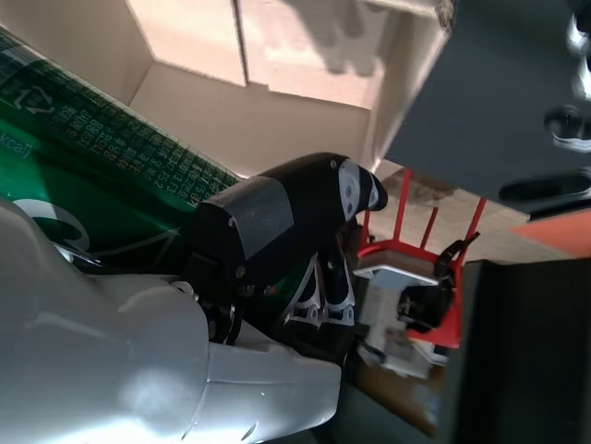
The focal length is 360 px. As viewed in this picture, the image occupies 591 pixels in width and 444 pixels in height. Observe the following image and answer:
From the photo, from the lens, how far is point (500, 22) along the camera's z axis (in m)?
0.215

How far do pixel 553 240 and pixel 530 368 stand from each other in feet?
2.805

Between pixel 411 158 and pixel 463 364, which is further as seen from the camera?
pixel 463 364

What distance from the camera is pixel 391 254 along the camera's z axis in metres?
1.689

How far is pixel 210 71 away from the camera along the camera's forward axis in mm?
327

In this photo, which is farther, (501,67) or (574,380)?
(574,380)

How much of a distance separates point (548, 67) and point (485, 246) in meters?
2.734

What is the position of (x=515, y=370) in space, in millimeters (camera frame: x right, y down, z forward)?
(1487, 1000, 2450)

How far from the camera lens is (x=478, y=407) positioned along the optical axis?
8.730 feet

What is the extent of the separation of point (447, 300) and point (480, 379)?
58.56 inches

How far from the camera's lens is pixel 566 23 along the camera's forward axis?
20.5 cm

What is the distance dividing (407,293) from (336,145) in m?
1.724

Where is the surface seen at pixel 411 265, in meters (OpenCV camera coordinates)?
(0.525, 0.193, 1.684)

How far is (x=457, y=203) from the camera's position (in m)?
2.117

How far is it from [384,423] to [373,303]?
4.484 feet

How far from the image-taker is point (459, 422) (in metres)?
2.658

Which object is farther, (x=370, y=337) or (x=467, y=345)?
(x=370, y=337)

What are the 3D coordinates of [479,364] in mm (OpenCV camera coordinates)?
(1395, 1082, 2762)

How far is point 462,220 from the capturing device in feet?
7.714

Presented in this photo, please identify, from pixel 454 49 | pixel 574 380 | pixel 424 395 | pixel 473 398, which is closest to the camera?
pixel 454 49

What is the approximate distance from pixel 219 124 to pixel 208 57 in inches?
2.27

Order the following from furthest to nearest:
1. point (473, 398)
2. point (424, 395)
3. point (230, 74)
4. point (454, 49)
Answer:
point (424, 395), point (473, 398), point (230, 74), point (454, 49)

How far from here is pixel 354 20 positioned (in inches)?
9.48
